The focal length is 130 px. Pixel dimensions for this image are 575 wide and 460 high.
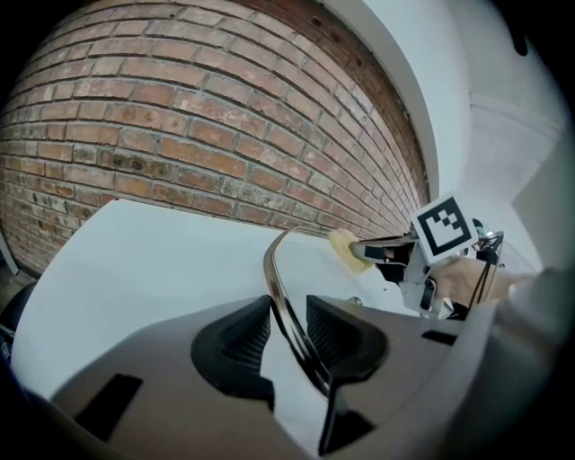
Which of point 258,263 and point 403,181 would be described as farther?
point 403,181

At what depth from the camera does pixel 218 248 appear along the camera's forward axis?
20.8 cm

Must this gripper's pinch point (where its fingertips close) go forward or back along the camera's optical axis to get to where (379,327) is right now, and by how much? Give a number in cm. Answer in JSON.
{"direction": "back", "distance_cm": 6.1}

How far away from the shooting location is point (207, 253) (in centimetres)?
18.8

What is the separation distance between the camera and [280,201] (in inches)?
17.37

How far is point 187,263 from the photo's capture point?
156mm

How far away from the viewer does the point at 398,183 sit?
674mm

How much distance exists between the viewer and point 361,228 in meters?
0.745

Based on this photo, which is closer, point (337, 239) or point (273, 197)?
point (337, 239)

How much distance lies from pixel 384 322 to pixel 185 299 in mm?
175

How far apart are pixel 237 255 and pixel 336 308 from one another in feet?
0.585

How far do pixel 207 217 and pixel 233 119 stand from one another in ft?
0.811

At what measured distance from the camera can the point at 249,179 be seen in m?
0.363

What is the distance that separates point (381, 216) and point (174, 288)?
39.49 inches

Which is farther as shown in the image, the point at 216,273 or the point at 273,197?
the point at 273,197

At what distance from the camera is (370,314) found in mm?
63

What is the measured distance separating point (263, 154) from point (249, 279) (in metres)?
0.320

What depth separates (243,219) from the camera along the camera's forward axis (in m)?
0.424

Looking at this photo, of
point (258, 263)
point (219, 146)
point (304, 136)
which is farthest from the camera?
point (304, 136)

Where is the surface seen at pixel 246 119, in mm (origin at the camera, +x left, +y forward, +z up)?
(100, 274, 276)

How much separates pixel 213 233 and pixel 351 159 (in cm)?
52.2

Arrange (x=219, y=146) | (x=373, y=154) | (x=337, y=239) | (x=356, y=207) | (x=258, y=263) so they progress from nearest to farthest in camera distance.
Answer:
(x=258, y=263) < (x=337, y=239) < (x=219, y=146) < (x=373, y=154) < (x=356, y=207)

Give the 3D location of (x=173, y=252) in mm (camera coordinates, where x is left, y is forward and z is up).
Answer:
(157, 156, -32)

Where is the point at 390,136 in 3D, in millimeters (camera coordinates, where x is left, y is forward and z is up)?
(-473, 459, 432)

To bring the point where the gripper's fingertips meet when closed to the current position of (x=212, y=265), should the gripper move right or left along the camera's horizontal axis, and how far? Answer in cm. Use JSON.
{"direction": "left", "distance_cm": 11.3}

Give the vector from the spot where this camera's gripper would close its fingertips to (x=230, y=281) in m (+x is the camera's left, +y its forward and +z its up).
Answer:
(0.084, 0.060, -0.016)

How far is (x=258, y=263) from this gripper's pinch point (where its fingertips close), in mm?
128
